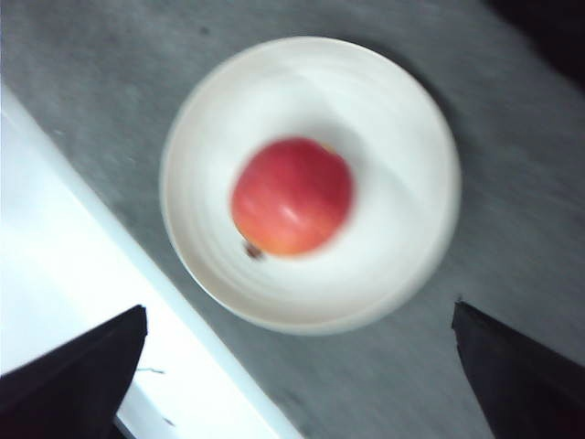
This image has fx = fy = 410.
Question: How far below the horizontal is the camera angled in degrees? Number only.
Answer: 76

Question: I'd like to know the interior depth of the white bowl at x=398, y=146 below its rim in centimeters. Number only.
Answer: 2.3

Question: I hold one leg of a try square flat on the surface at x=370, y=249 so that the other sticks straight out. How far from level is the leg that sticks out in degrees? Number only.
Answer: 79

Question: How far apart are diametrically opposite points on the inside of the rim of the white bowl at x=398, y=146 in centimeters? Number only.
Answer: 18.8

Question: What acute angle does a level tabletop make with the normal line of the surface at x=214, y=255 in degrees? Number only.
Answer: 66

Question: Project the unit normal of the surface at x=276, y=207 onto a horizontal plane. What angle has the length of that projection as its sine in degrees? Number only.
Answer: 7

